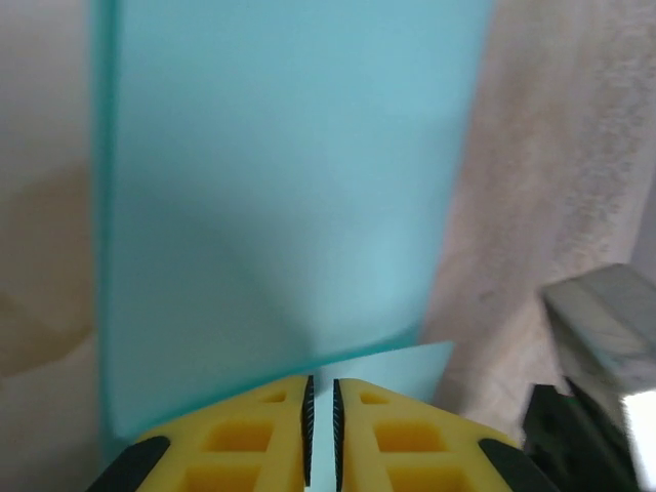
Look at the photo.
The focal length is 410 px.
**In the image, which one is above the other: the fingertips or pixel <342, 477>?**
the fingertips

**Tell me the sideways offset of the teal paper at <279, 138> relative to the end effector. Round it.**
left: 1cm

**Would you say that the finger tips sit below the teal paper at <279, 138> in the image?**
yes

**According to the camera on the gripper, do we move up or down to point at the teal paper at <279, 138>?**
up

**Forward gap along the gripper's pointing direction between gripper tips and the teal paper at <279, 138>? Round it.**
approx. 1cm

